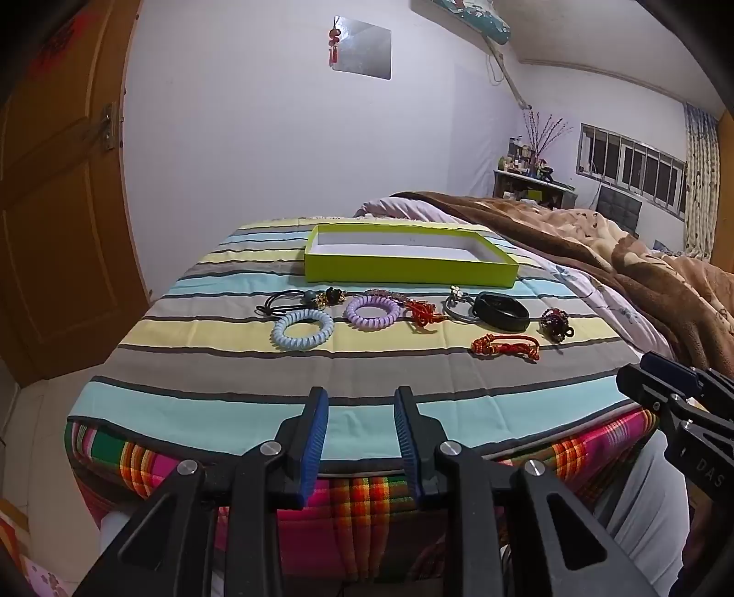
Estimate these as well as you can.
the lime-green empty box at (408, 269) distance from viewpoint: 327mm
camera-to-plaid cloth at (348, 495) distance: 127mm
the spot at (147, 183) distance from viewpoint: 888mm
camera range to the spot at (297, 282): 332mm
range to the spot at (136, 213): 917mm
the spot at (372, 229) depth: 448mm
the spot at (180, 353) distance from lens: 211mm
